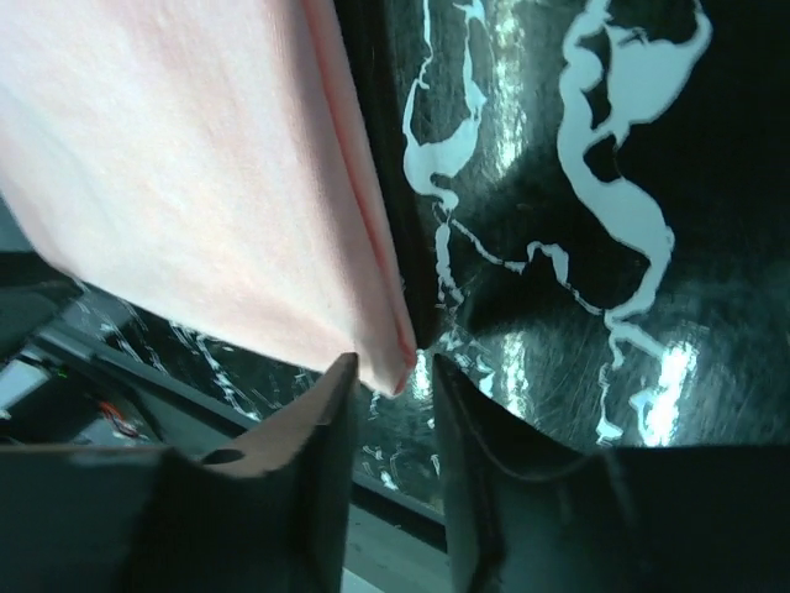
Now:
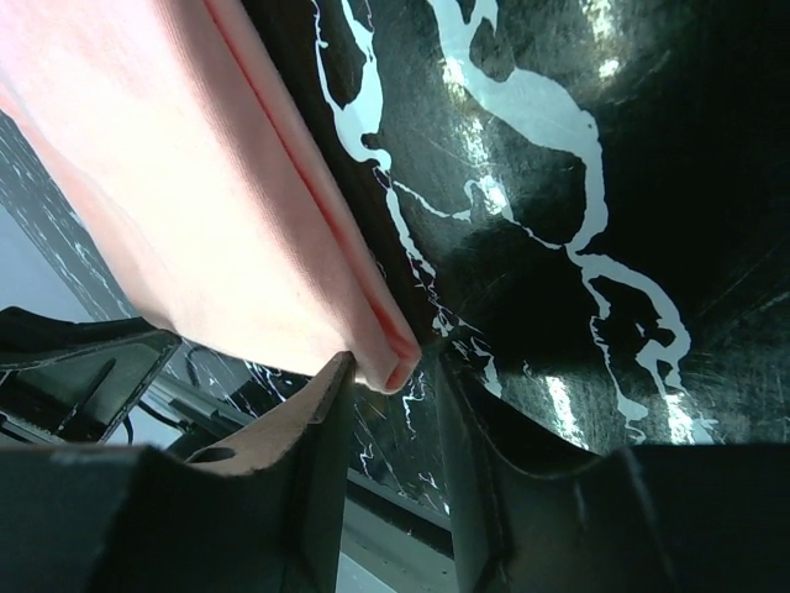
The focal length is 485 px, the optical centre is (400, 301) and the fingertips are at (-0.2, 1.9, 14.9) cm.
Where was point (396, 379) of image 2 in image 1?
[401, 384]
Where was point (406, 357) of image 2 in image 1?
[409, 363]
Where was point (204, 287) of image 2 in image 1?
[169, 255]
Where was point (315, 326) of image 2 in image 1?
[323, 327]
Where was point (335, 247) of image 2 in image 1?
[375, 268]
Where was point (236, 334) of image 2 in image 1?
[204, 310]
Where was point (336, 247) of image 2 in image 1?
[376, 268]
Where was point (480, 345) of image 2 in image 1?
[485, 362]
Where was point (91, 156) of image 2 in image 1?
[48, 91]
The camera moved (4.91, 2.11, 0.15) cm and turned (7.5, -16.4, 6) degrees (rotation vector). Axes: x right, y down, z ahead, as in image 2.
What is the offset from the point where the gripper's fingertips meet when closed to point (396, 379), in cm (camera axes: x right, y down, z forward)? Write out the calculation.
Match in image 1: (401, 384)
Lens distortion: small
Without the rotation = (401, 384) rotated by (-7.5, 16.4, -6) degrees = (559, 449)
Shift in x = 559 − 396 = 163 px
Pixels from centre = 559 − 400 = 159 px
Depth = (focal length × move right − pixels from centre × move ahead) / shift = (485 × 4.91 − 159 × 0.15) / 163 = (2381.35 − 23.85) / 163 = 2357.5 / 163 = 14.5 cm
Right of the camera = (x − centre x) × depth / focal length = (396 − 400) × 14.5 / 485 = -0.1 cm
Down from the camera = (y − centre y) × depth / focal length = (379 − 301) × 14.5 / 485 = 2.3 cm
From the fingertips = (right, down, depth) − fingertips = (-0.1, 2.3, 14.5) − (-0.2, 1.9, 14.9) = (0.1, 0.4, -0.4) cm
Between the fingers? yes
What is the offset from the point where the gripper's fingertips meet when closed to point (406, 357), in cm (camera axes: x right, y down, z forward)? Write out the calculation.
Match in image 1: (409, 363)
Lens distortion: small
Without the rotation = (409, 363) rotated by (-7.5, 16.4, -6) degrees = (565, 425)
Shift in x = 565 − 406 = 159 px
Pixels from centre = 565 − 400 = 165 px
Depth = (focal length × move right − pixels from centre × move ahead) / shift = (485 × 4.91 − 165 × 0.15) / 159 = (2381.35 − 24.75) / 159 = 2356.6 / 159 = 14.8 cm
Right of the camera = (x − centre x) × depth / focal length = (406 − 400) × 14.8 / 485 = 0.2 cm
Down from the camera = (y − centre y) × depth / focal length = (357 − 301) × 14.8 / 485 = 1.7 cm
From the fingertips = (right, down, depth) − fingertips = (0.2, 1.7, 14.8) − (-0.2, 1.9, 14.9) = (0.4, -0.2, -0.1) cm
Between the fingers? yes
